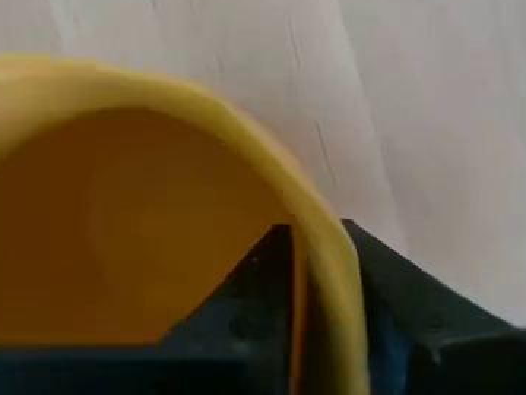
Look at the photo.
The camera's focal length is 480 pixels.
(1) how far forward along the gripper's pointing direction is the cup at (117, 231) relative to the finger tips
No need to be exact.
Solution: The cup at (117, 231) lies ahead of the gripper tips, along the gripper axis, by 2 in.
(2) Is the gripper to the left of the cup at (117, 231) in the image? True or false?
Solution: false
